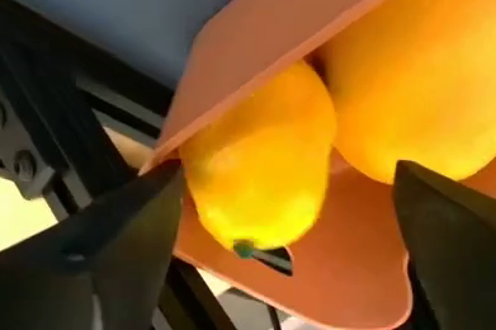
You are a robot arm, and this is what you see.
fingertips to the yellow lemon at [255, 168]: 0.006 m
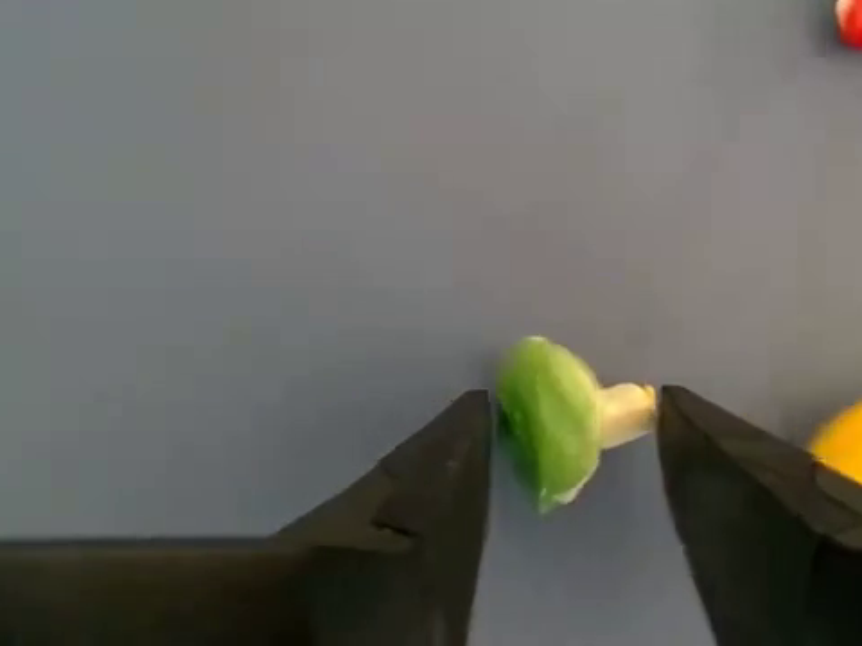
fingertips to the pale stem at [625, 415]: 0.011 m
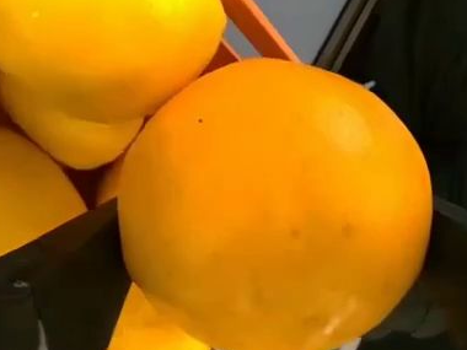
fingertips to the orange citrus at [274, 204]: 0.040 m
